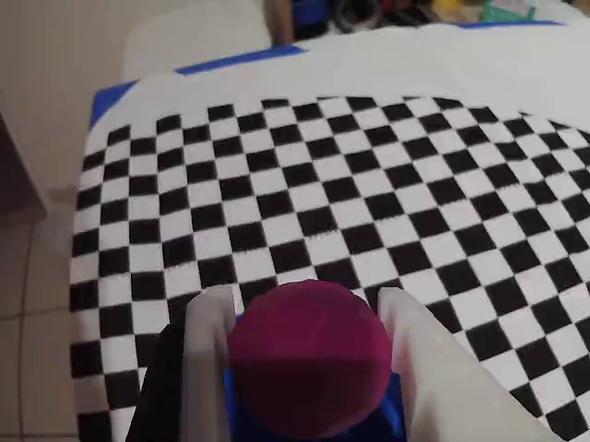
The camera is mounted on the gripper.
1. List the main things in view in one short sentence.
In view are a checkerboard sheet on a white surface, a round magenta object, a blue object beneath it and the gripper's fingers.
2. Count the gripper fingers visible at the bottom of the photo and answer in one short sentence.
There are two gripper fingers.
3. How far away from the viewer does the spot at pixel 284,384 sit?
9.2 cm
4. Depth estimate for the black-and-white checkered cloth located at 370,203, please.
30.4 cm
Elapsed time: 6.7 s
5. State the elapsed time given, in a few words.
6.7 seconds
6. How far into the scene is the spot at pixel 533,384, counting from the camera?
22.0 cm
7. If I'm looking through this camera, how far away is the spot at pixel 19,134?
113.0 cm
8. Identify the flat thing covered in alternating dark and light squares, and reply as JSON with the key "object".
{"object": "checkerboard sheet"}
